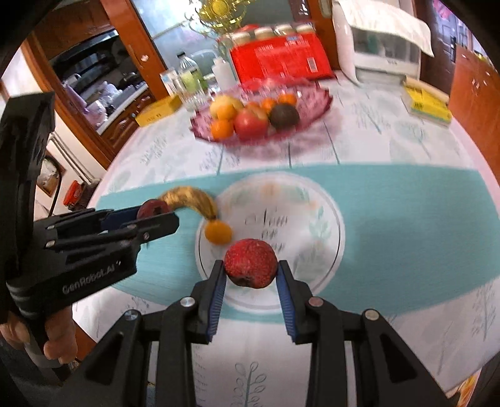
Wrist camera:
Query: If the arm drove the camera straight at either of the bright red bumpy fruit at (x=251, y=262) or the small orange fruit at (x=218, y=232) at the same speed, which would leave more time to stop before impact?
Result: the small orange fruit
Query: To bring the camera into contact with one of the bright red bumpy fruit at (x=251, y=262) or the small orange fruit at (x=218, y=232), which needs more travel?
Result: the small orange fruit
